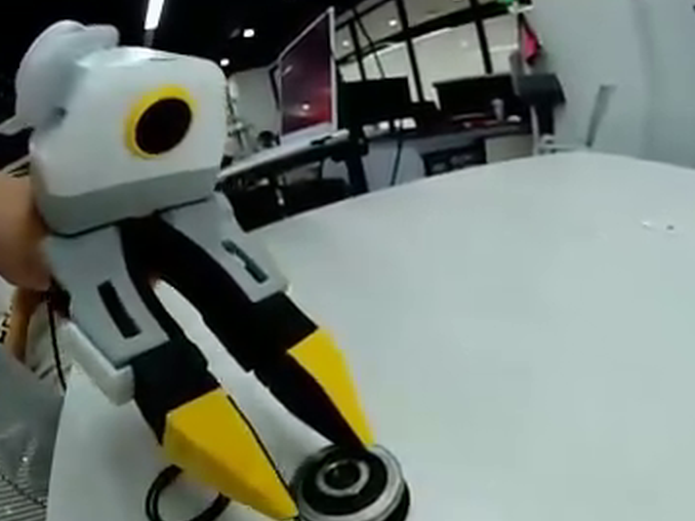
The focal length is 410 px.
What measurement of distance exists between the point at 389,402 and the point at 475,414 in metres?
0.04

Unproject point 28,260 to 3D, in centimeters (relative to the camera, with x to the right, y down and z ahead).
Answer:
(-14.4, -0.9, 14.6)

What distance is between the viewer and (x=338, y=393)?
0.14m

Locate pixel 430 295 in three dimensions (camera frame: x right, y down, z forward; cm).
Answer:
(6.0, 2.5, 29.4)

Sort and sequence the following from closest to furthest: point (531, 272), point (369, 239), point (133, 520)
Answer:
1. point (133, 520)
2. point (531, 272)
3. point (369, 239)

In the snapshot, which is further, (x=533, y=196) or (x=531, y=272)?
(x=533, y=196)

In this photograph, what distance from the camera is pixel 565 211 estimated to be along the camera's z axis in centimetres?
45.1

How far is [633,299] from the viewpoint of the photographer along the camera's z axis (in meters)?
0.23

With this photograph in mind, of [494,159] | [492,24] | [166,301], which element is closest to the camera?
[166,301]

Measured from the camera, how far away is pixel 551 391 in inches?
6.80

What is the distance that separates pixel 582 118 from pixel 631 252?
2030 mm

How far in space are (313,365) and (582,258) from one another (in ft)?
0.90

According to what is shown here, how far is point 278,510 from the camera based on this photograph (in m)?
0.10

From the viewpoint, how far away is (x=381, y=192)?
0.72m

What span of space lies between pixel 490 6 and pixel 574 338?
11.597 ft

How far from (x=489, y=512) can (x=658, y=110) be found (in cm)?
217.0

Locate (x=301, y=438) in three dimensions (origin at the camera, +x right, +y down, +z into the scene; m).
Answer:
(-0.022, 0.082, 0.178)

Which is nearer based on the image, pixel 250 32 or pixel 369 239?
pixel 369 239

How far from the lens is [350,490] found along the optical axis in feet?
0.40

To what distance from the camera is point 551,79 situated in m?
1.97

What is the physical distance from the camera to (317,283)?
0.36m

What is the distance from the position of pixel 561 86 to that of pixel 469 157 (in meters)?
0.72
